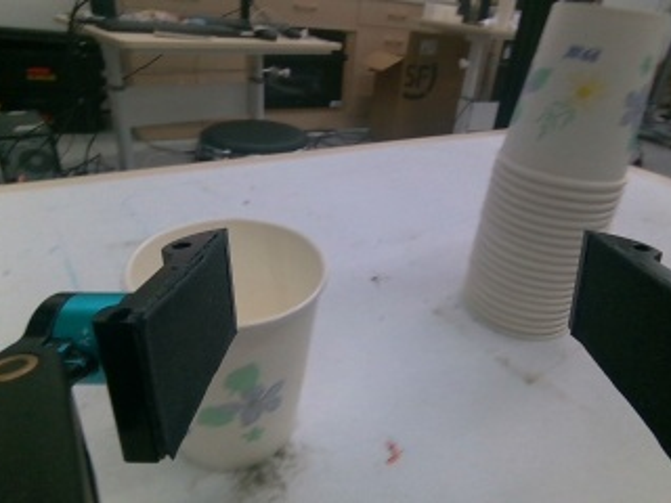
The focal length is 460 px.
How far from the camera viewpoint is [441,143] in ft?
2.10

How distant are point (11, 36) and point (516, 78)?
2238 millimetres

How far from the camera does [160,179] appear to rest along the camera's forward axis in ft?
1.45

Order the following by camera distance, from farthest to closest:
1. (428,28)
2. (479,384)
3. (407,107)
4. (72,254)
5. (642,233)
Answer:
(407,107), (428,28), (642,233), (72,254), (479,384)

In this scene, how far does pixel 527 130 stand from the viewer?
0.23 meters

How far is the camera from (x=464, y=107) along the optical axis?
7.628 feet

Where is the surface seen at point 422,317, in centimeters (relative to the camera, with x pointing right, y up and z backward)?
(5.5, -4.1, -28.2)

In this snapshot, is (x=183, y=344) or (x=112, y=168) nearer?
(x=183, y=344)

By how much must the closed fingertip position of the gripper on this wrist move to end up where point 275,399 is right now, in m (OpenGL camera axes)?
(-0.039, -0.048, -0.059)

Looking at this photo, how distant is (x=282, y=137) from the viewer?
1.32 metres

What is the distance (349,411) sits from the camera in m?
0.21

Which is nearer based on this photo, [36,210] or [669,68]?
[36,210]

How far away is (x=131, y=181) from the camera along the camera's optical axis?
0.43 meters

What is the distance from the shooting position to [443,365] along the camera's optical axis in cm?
24.6

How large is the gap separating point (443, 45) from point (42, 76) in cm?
205.9

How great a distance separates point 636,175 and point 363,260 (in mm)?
499

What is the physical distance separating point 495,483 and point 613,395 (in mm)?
97

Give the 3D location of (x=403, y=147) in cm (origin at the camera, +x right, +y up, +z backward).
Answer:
(9.1, 13.8, -60.1)

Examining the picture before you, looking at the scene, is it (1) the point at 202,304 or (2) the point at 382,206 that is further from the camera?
(2) the point at 382,206

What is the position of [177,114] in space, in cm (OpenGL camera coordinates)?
(-64.4, 56.2, -189.9)

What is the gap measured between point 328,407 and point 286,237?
0.08 metres

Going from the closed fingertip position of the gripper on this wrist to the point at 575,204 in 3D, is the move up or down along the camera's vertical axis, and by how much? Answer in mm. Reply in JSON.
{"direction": "up", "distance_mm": 32}

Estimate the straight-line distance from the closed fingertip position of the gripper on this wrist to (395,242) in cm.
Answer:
25.6

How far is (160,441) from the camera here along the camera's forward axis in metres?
0.07

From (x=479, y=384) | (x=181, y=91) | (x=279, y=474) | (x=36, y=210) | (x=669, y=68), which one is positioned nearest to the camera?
(x=279, y=474)

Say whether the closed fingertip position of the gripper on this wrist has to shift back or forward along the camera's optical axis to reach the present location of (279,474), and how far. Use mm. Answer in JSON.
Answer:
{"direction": "forward", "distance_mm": 72}

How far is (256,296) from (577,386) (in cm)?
17.6
